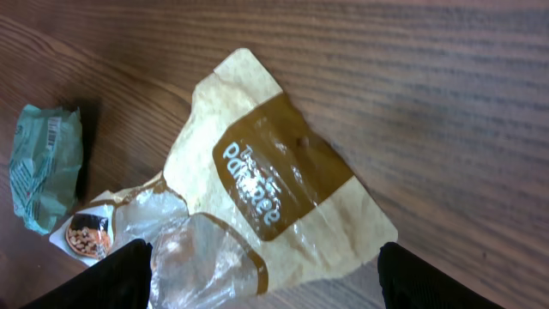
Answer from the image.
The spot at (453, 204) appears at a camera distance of 0.147 meters.
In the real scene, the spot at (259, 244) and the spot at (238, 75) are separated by 0.109 meters, point to point.
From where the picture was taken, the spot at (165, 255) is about 0.189 meters away.
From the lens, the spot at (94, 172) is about 0.271 meters away.
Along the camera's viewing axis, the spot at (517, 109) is 0.134 meters out.
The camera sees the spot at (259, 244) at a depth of 0.163 meters.
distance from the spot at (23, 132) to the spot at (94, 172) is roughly 0.069 meters
